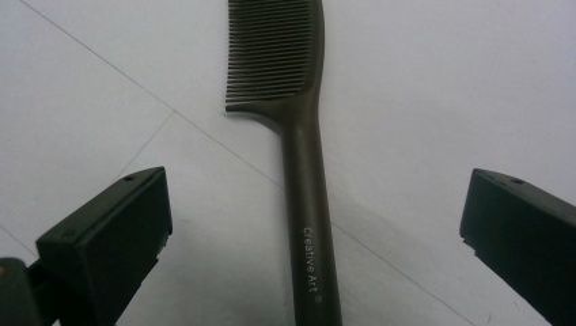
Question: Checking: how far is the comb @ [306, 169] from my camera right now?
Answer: 13.7 cm

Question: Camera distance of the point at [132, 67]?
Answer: 15.8 cm

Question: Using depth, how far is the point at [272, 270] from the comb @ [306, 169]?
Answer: 5.0 cm

